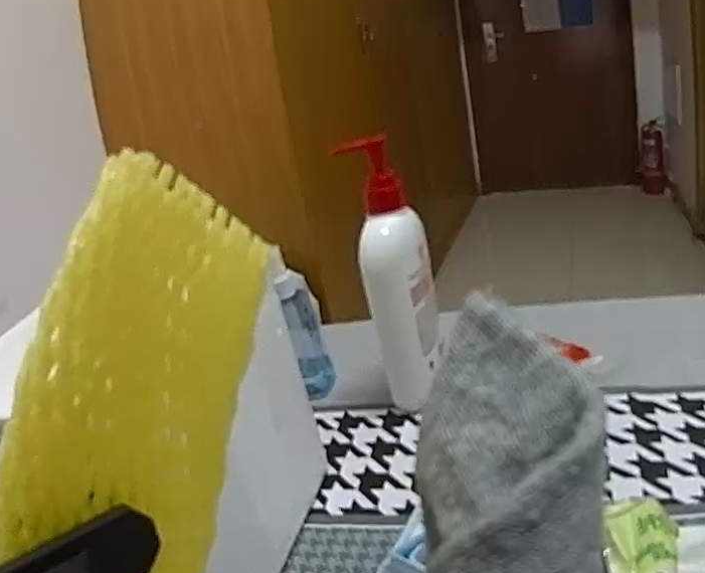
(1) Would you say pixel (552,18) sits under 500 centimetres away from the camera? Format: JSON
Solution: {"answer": true}
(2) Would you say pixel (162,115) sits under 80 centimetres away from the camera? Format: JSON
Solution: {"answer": false}
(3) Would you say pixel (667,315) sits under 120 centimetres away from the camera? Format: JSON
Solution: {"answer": true}
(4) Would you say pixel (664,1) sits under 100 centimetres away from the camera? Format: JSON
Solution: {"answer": false}
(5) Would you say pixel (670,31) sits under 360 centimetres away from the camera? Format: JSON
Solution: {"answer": true}
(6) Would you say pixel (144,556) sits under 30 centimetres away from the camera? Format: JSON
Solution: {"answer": true}
